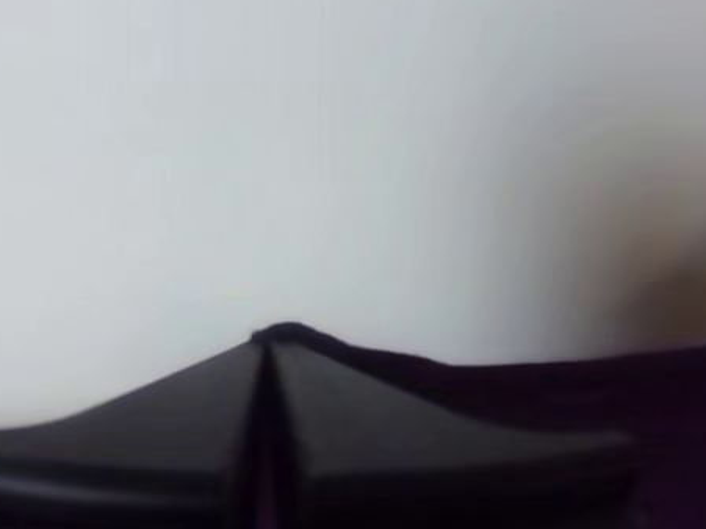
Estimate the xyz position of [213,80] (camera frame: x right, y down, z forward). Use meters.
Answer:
(-0.128, -0.172, 0.473)

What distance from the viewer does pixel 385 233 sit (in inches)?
22.29

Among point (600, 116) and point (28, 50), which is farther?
point (600, 116)

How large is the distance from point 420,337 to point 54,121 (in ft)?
1.541

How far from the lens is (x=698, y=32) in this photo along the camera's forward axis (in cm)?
51.0

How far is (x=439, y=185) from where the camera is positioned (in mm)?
550

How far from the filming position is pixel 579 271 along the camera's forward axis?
623mm

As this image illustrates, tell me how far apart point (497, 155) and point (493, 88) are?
0.071m

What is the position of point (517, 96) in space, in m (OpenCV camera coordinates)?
(0.173, -0.167, 0.518)

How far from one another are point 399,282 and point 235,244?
18.3cm

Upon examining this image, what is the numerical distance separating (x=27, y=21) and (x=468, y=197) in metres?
0.488

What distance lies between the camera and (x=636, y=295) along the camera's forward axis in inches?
25.82

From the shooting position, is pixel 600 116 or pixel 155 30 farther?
pixel 600 116

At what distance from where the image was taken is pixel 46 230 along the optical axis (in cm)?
51.8

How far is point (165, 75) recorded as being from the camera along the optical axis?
464 mm

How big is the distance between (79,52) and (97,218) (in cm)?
17.6

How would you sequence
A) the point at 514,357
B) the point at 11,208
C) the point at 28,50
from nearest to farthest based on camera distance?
the point at 28,50 < the point at 11,208 < the point at 514,357

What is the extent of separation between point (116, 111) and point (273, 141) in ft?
0.518

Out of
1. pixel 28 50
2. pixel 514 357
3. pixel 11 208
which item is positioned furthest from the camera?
pixel 514 357

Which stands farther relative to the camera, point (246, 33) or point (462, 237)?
point (462, 237)

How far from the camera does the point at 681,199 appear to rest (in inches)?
23.78

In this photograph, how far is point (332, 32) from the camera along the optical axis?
1.533ft

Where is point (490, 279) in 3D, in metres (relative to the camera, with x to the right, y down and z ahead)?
(0.159, 0.019, 0.609)
